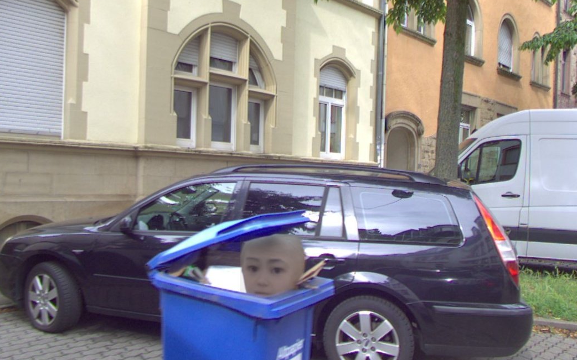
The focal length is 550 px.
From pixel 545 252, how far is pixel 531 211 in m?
0.75

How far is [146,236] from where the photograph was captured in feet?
14.4

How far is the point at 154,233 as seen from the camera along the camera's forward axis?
171 inches

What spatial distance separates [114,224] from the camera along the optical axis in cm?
449

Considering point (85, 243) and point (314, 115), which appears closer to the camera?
point (85, 243)

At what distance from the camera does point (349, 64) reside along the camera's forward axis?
13223mm

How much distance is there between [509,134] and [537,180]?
80 cm

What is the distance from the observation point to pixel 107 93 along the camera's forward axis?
8.36 metres

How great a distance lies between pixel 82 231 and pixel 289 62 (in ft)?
24.3

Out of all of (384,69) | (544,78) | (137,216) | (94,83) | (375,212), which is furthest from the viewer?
(544,78)

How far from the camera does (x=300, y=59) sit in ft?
38.8

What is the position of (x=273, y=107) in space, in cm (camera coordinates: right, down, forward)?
(-33, -141, 1102)

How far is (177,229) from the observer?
14.7 feet

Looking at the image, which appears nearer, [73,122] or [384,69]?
[73,122]

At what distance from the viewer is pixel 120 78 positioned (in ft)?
28.1

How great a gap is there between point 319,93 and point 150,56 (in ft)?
16.5

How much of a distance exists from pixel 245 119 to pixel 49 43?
5214mm

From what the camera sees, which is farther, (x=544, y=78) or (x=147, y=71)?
(x=544, y=78)

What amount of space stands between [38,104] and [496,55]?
16562 mm

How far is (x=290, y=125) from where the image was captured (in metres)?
11.3

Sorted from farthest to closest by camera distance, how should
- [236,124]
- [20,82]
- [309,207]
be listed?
[236,124] > [20,82] > [309,207]

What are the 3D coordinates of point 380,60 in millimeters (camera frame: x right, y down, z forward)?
(2261, -2890, 13988)

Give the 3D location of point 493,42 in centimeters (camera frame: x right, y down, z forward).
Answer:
(697, -455, 1967)
